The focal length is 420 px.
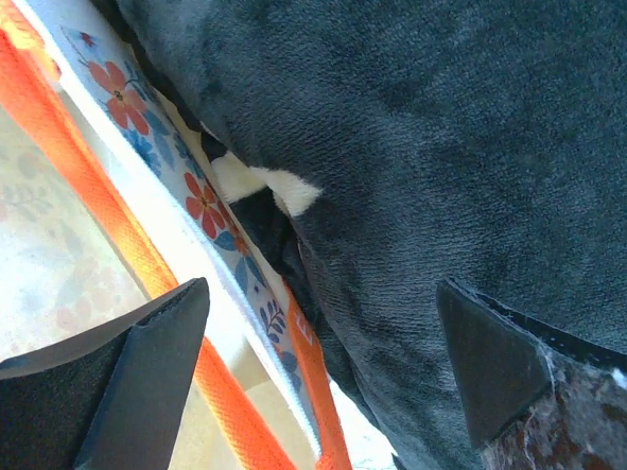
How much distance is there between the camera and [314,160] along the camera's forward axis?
167mm

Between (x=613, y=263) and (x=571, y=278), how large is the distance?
0.044 ft

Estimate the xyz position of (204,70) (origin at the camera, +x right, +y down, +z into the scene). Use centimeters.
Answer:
(-4.8, -7.2, 18.1)

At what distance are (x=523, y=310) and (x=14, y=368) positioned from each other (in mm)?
149

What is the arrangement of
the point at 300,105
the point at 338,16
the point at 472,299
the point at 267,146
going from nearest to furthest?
the point at 472,299
the point at 338,16
the point at 300,105
the point at 267,146

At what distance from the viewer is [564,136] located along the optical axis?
0.408 feet

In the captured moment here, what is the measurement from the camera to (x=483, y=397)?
3.90 inches

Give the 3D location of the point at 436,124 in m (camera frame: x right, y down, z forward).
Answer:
(0.041, -0.036, 0.135)

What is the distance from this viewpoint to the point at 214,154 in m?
0.276

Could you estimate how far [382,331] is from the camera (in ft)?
0.641

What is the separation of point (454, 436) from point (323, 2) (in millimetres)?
197

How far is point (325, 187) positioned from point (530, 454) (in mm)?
120

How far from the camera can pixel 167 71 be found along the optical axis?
211 millimetres

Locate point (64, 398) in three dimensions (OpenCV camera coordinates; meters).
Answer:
(-0.046, 0.030, 0.077)

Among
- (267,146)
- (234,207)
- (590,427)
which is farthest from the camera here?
(234,207)

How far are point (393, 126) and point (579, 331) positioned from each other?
0.098 metres

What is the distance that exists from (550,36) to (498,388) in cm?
10.0

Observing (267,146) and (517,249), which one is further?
(267,146)

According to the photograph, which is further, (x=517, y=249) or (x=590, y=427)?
(x=517, y=249)

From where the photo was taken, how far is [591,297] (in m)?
0.138

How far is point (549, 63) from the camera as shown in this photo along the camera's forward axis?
0.119 m

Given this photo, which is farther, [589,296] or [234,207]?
[234,207]

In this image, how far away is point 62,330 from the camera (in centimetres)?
24.7
